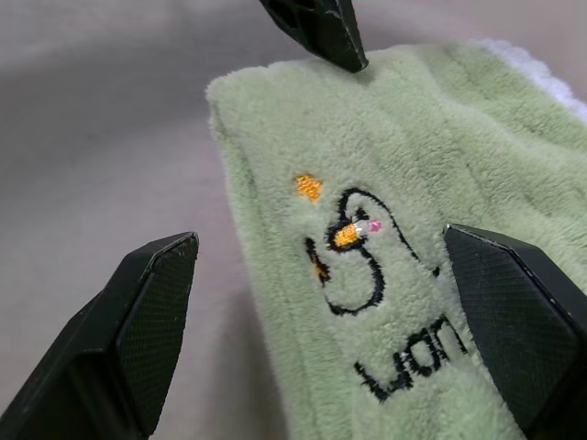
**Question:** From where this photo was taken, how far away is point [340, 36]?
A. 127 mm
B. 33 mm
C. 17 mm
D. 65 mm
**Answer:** A

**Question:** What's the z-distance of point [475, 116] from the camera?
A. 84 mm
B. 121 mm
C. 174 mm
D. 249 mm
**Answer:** B

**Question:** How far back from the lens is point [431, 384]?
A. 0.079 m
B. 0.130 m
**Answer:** A

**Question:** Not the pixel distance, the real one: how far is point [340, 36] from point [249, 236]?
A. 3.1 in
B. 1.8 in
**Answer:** A

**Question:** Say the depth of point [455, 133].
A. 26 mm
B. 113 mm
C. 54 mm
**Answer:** B

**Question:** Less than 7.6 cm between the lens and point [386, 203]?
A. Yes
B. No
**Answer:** B

